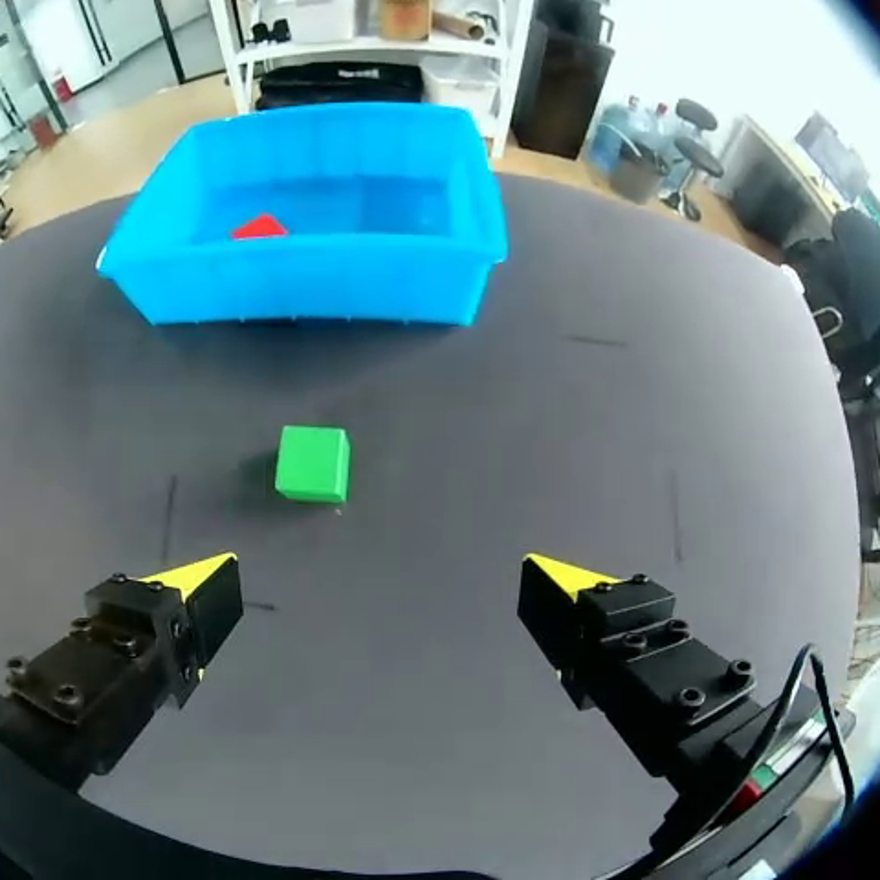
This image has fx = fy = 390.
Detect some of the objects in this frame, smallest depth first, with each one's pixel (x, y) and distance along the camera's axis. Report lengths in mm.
1. green cube: [312, 462], 171 mm
2. red block: [263, 226], 214 mm
3. blue plastic bin: [351, 209], 262 mm

